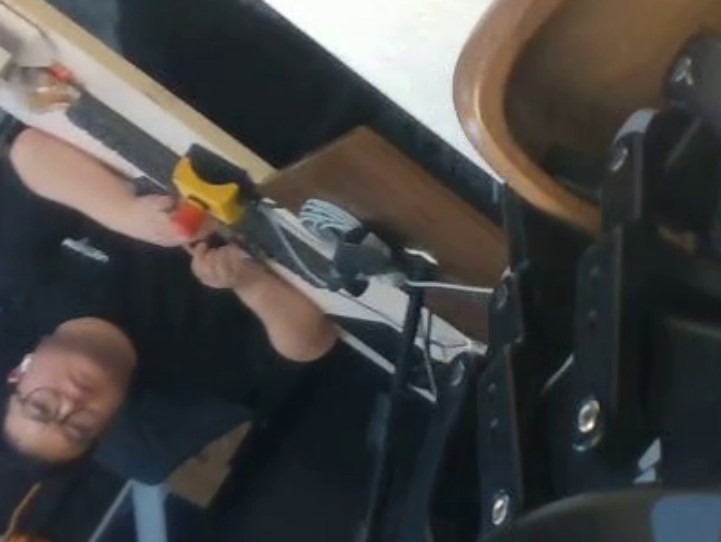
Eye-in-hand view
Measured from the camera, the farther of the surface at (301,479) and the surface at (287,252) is the surface at (301,479).
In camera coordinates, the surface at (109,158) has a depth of 1.76 m.
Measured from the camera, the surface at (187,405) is 2.09 m away.
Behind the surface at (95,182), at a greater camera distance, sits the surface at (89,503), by 2.90 m.
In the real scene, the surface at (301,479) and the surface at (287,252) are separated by 2.23 m, point to point.
